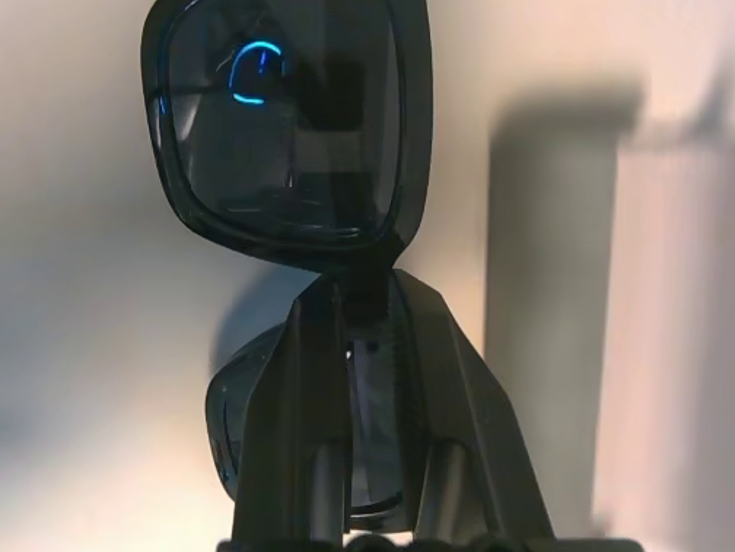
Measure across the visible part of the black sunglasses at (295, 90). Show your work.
Physical size ~ 5.8 cm
Endpoints: (146, 106), (431, 77)
Apparent size = sqrt((431 - 146)**2 + (106 - 77)**2) = 286 px
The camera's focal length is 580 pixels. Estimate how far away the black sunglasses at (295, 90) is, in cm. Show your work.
Depth = focal length * physical size / apparent size = 580 * 5.8 / 286 = 11.8 cm
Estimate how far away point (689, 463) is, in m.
0.231
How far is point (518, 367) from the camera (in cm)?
18.5
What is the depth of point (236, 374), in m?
0.136
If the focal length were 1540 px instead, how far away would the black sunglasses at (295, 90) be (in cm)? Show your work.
Depth = focal length * physical size / apparent size = 1540 * 5.8 / 286 = 31.2 cm
